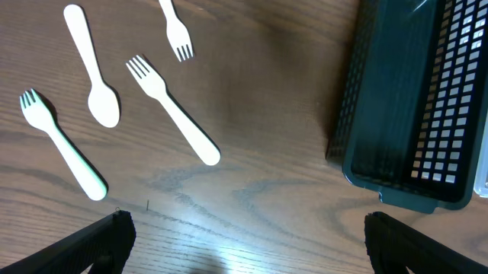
**Quick one: is the black basket located at (406, 143) leftward of the tool tip?
(A) Yes
(B) No**
(B) No

**Quick one: is the spoon located at (102, 98) leftward of the tool tip?
(A) No
(B) Yes**
(B) Yes

**Quick one: is the fork located at (38, 115) leftward of the tool tip?
(A) No
(B) Yes**
(B) Yes

**Work out how far the fork located at (38, 115) is from the camera's viewpoint.
(A) 55.6 cm
(B) 204.1 cm
(C) 29.0 cm
(D) 106.5 cm**
(C) 29.0 cm

